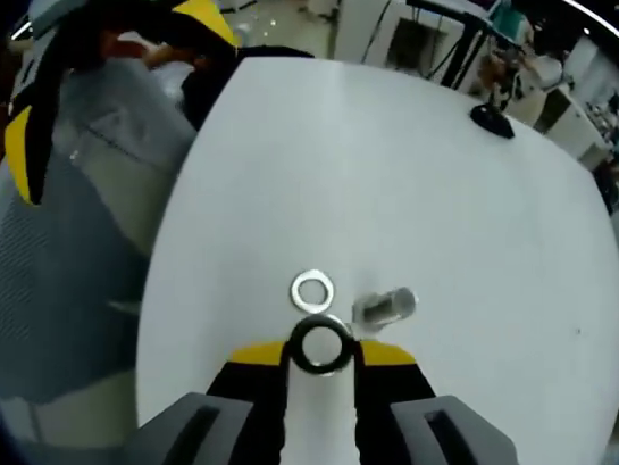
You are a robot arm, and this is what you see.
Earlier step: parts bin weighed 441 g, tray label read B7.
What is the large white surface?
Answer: It is a tabletop.
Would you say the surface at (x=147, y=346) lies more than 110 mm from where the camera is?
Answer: Yep.
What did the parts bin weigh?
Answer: 441 g
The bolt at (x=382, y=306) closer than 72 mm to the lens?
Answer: Nope.
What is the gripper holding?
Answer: It is holding a dark ring between its yellow-tipped fingers.
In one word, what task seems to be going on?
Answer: Assembly
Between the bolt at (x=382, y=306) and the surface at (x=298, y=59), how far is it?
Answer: 425 mm.
